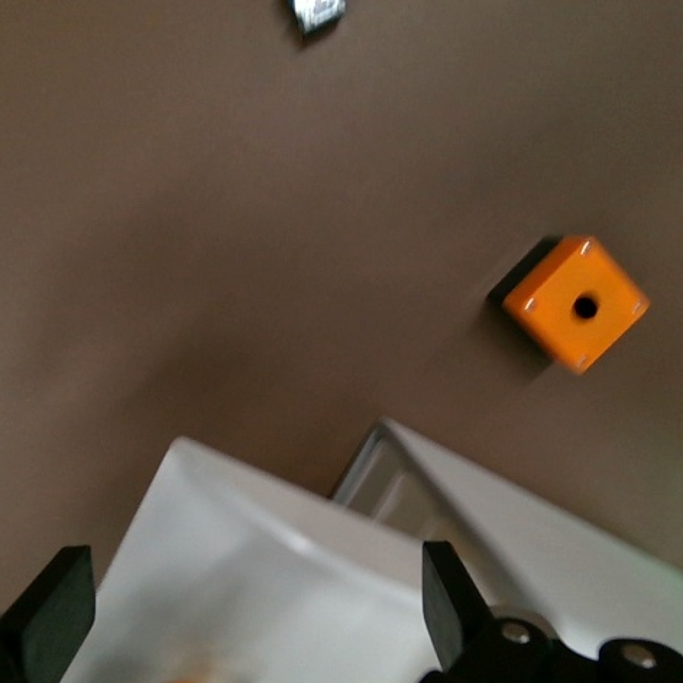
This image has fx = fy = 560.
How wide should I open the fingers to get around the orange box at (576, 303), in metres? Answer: 0.08 m
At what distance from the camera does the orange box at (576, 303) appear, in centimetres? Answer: 43 cm
